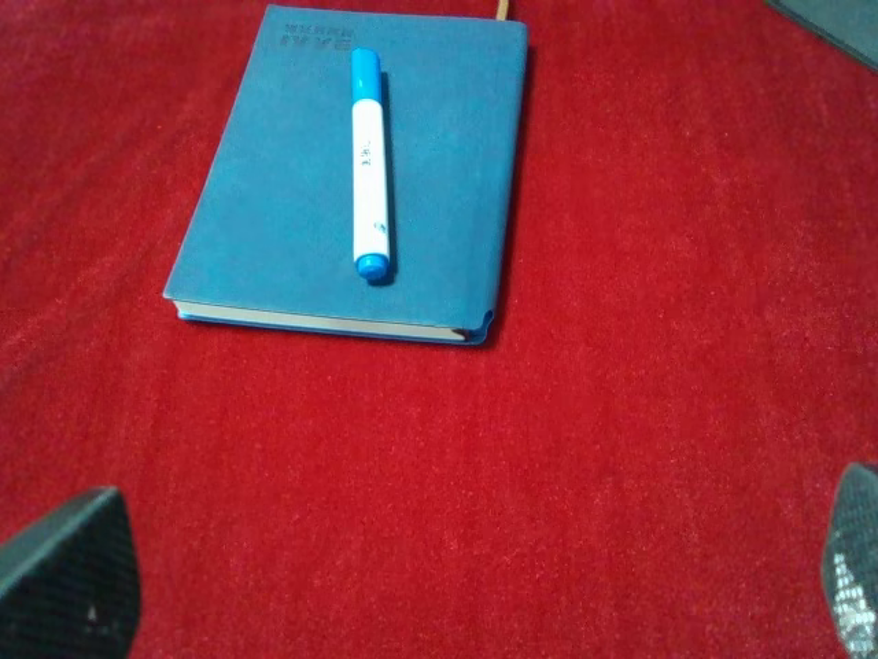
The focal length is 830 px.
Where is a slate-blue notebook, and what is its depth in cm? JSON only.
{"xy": [264, 260], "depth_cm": 39.1}
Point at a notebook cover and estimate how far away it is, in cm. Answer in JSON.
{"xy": [845, 24], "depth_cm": 48.1}
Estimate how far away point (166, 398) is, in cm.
37.3
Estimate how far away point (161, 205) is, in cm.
43.1
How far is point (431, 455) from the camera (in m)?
0.35
